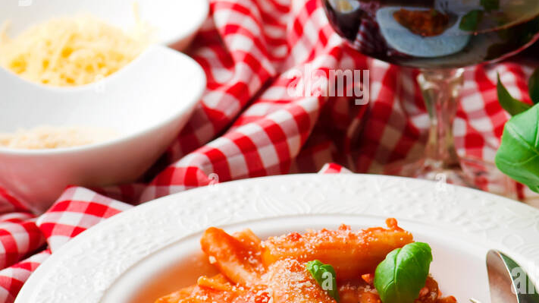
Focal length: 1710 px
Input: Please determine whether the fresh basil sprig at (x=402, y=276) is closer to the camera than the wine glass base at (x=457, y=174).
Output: Yep.
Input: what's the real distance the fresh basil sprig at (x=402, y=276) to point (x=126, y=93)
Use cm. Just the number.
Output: 23.7
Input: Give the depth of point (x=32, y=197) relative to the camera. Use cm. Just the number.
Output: 81.1
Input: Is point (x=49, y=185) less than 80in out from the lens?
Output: Yep.
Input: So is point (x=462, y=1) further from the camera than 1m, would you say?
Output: Nope.
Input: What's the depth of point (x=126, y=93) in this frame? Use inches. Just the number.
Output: 34.1
